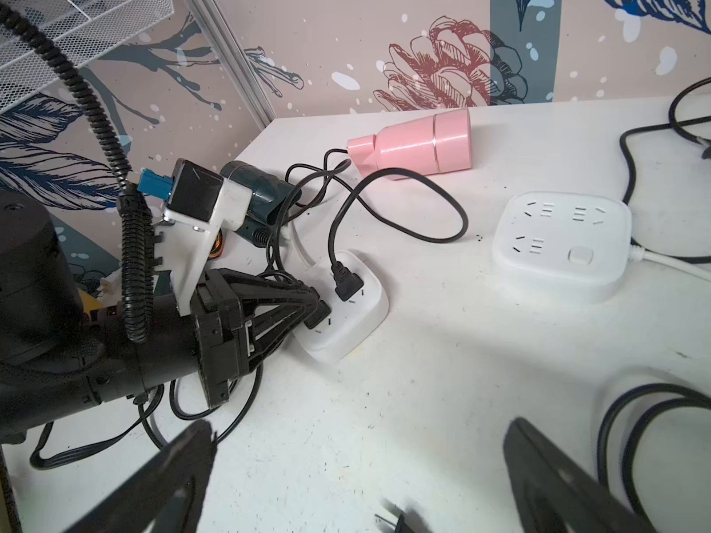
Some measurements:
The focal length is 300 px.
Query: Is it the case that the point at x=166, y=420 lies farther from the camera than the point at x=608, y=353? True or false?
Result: True
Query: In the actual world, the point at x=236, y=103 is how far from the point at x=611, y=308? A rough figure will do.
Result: 80 centimeters
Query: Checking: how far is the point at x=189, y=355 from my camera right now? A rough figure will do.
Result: 21 centimeters
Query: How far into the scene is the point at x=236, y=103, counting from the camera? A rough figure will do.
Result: 73 centimeters
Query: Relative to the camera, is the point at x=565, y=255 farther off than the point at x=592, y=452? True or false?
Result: True
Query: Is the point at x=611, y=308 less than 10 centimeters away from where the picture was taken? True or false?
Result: False
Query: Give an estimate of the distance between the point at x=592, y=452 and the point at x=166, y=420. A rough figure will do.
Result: 39 centimeters
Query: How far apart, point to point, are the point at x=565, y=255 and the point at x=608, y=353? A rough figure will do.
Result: 7 centimeters
